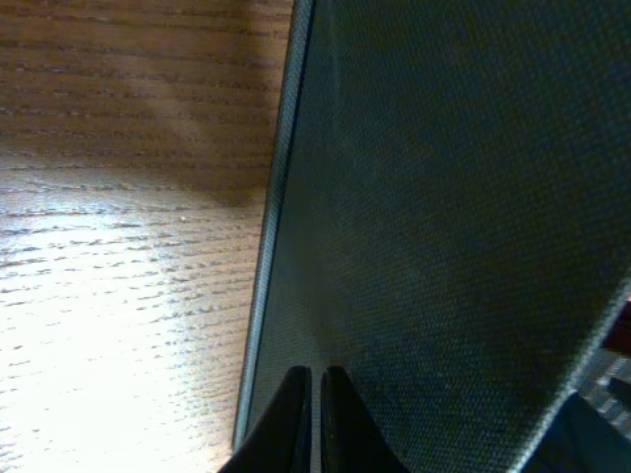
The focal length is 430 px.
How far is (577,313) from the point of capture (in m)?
0.05

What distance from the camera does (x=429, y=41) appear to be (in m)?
0.06

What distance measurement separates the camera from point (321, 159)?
0.10 meters

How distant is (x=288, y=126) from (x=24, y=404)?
0.10m

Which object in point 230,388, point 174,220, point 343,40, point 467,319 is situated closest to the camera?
point 467,319

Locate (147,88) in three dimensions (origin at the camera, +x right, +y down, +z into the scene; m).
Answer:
(-0.035, -0.031, 0.088)

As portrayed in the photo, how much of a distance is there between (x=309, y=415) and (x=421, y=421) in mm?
21

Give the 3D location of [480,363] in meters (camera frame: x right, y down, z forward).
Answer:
(0.023, 0.018, 0.061)

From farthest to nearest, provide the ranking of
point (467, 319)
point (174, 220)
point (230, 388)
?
point (230, 388) → point (174, 220) → point (467, 319)

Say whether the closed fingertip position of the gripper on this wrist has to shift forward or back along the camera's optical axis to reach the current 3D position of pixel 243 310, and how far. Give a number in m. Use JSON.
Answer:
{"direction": "forward", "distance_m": 0.037}

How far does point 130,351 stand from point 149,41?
81 millimetres

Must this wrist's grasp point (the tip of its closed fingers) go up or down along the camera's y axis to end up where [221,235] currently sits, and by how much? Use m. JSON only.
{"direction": "up", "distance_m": 0.034}

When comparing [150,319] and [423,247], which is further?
[150,319]

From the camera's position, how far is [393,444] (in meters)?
0.08

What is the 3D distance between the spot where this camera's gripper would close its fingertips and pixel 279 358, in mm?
31

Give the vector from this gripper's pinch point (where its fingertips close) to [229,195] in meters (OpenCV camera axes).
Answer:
(-0.021, -0.045, 0.015)

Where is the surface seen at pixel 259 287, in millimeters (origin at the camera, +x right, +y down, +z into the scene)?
(-17, 15, 129)

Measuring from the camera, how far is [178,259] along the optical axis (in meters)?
0.11

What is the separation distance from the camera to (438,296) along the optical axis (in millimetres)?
67

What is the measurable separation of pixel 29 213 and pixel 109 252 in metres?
0.02

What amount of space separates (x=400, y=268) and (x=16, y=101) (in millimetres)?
77

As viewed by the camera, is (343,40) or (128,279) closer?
(343,40)

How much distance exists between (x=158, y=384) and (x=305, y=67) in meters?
0.10

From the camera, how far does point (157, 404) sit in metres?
0.13

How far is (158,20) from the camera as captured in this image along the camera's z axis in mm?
83

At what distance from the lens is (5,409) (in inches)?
4.21

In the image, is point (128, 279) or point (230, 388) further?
point (230, 388)
